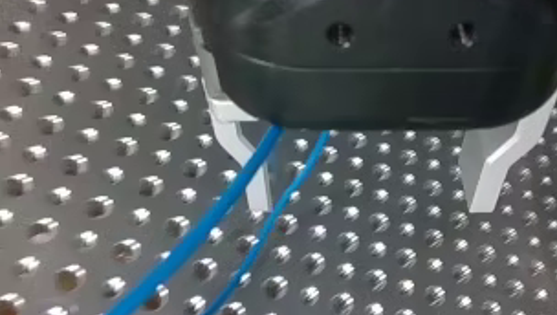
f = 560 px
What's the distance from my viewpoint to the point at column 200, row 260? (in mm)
213 millimetres.
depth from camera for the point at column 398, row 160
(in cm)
27.3 centimetres.
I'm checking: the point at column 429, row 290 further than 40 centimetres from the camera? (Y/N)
N.
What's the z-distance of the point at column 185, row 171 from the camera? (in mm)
234 millimetres.
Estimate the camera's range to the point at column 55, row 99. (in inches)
9.1 inches.
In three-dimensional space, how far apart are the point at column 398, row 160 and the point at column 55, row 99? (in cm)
15.5 centimetres.
